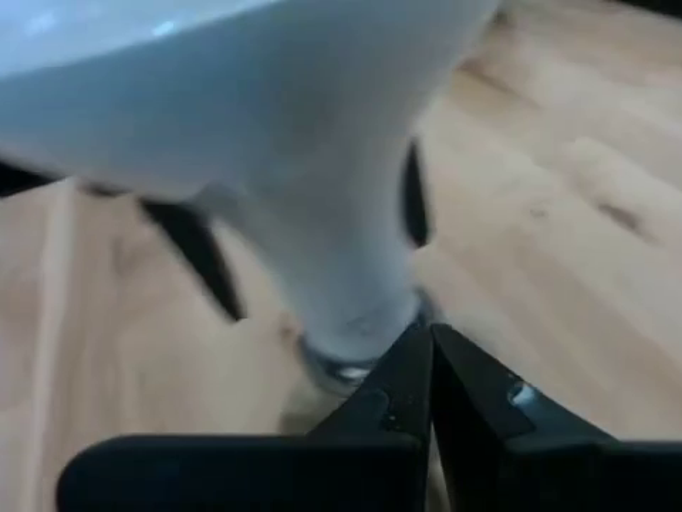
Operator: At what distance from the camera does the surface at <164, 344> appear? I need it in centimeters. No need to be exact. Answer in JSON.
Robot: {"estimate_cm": 25}
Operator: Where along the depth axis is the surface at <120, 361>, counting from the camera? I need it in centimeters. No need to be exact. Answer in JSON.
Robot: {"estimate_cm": 25}
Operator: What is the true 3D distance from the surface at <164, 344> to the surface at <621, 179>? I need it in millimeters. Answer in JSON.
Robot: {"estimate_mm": 274}
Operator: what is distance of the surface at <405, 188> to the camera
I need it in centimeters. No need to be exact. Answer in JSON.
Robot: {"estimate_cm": 12}
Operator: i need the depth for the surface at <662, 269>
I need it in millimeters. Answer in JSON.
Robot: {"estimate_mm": 209}
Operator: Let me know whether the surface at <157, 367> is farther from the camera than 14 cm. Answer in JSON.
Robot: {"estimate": true}
